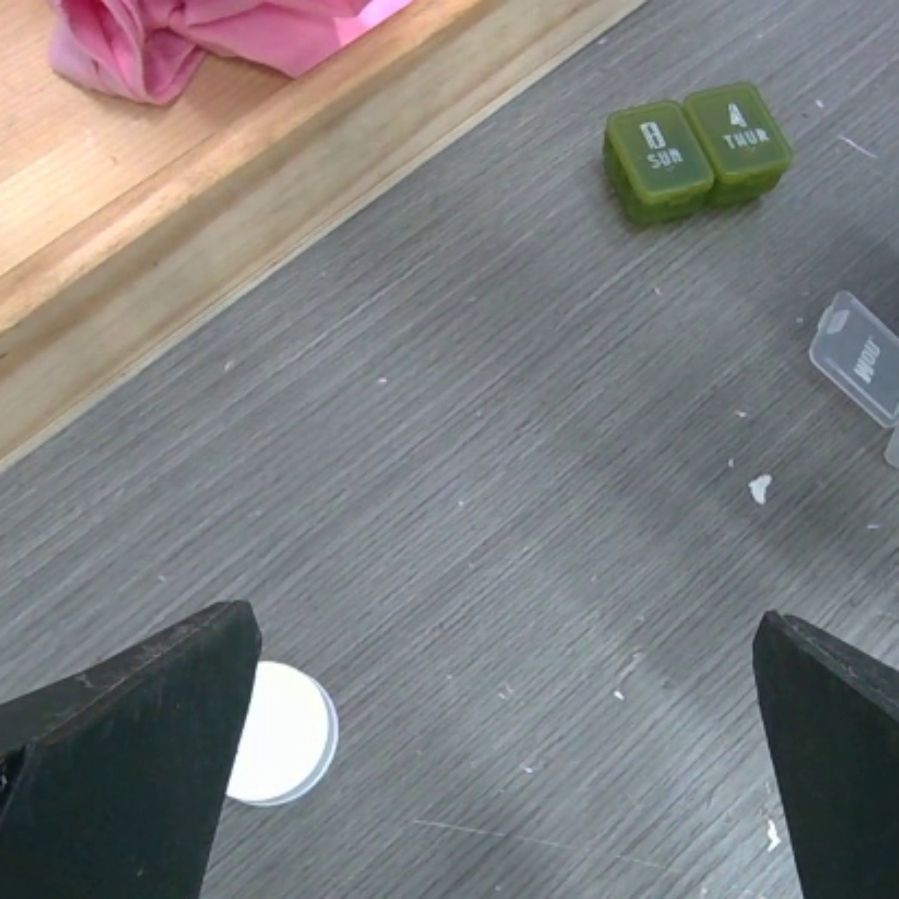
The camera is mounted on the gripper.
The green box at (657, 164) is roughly 0.031 m across.
